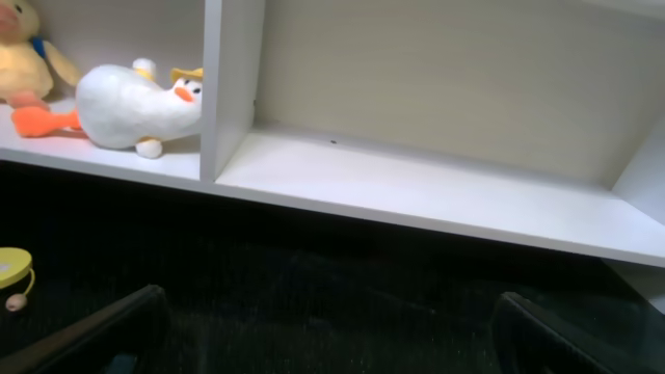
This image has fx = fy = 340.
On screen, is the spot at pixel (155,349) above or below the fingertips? below
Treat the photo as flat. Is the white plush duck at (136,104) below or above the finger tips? above
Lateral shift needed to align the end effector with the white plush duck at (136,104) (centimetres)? left 17.4 centimeters
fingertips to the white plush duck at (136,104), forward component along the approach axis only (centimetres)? 22.0 centimeters
